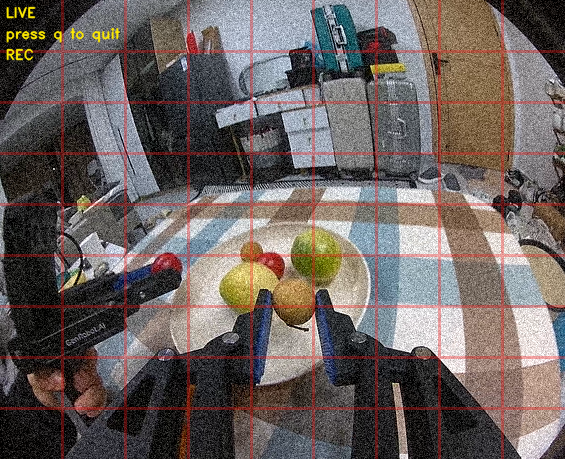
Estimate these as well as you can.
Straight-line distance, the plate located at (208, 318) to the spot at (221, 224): 217 mm.
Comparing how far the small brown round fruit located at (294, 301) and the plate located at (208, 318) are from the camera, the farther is the plate.
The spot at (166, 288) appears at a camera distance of 155 mm.
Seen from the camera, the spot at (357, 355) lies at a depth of 71 mm.
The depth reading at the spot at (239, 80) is 1706 mm.
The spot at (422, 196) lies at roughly 321 mm from the camera.
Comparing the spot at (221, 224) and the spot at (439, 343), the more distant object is the spot at (221, 224).
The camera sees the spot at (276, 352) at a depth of 169 mm.
